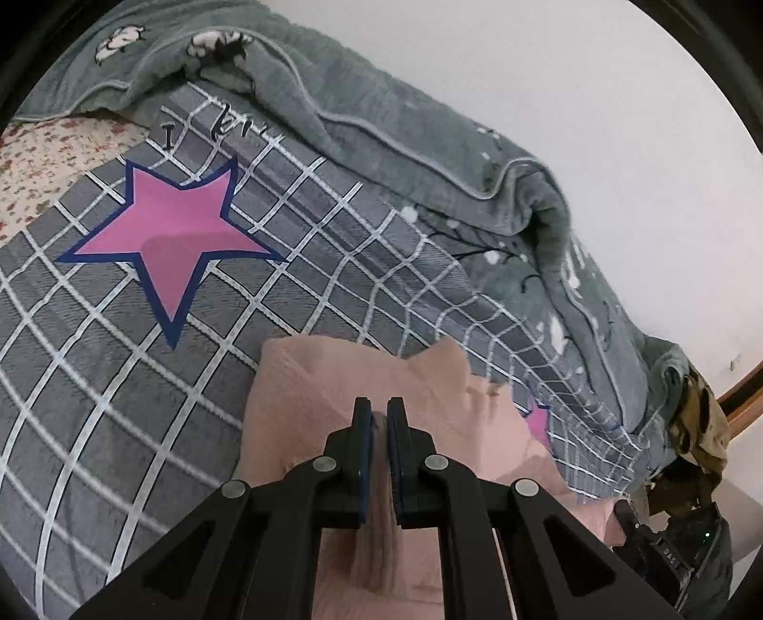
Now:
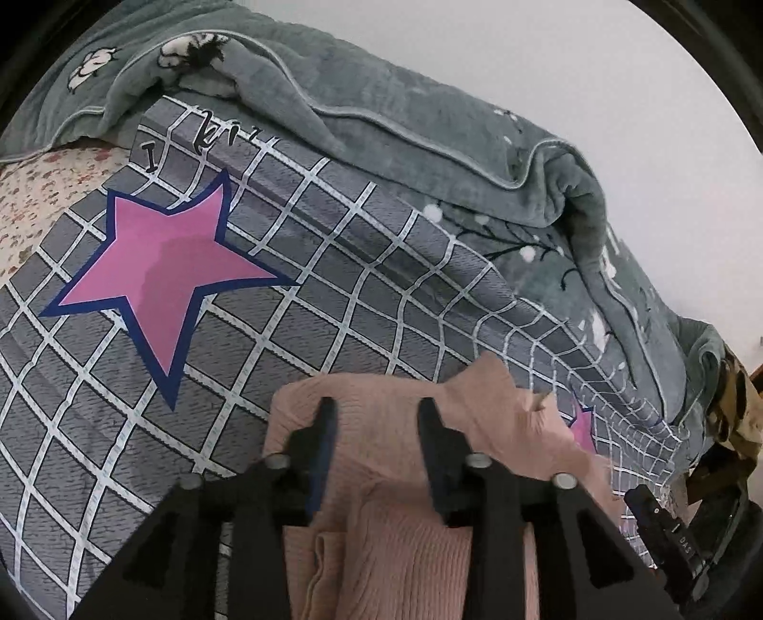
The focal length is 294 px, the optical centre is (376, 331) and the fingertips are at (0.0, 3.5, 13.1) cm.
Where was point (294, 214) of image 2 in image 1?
[290, 202]
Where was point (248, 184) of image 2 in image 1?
[253, 172]
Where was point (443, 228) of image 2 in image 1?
[416, 227]
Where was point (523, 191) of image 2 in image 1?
[493, 201]
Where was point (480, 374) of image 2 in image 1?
[440, 357]
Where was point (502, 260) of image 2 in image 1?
[468, 261]
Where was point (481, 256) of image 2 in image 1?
[448, 255]
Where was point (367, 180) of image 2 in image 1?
[356, 180]
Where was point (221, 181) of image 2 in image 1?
[229, 167]
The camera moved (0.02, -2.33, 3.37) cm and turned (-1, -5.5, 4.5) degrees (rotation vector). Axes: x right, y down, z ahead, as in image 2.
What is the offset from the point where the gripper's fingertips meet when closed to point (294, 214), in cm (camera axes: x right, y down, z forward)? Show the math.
In image 1: (290, 202)
Lens distortion: too large to triangulate
Depth by eye ≈ 21.0 cm
Right of the camera ≈ -6.4 cm
Down from the camera ≈ -9.1 cm
From the fingertips = (right, down, depth) - fingertips = (-6.4, -9.1, 21.0) - (0.0, 3.5, 13.1) = (-6.4, -12.6, 7.9) cm
Between the fingers? no
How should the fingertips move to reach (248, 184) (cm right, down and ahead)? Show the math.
In image 1: (253, 172)
Lens distortion: too large to triangulate
Depth by eye ≈ 19.1 cm
Right of the camera ≈ -10.0 cm
Down from the camera ≈ -11.4 cm
From the fingertips = (right, down, depth) - fingertips = (-10.0, -11.4, 19.1) - (0.0, 3.5, 13.1) = (-10.0, -14.9, 6.0) cm
Between the fingers? no
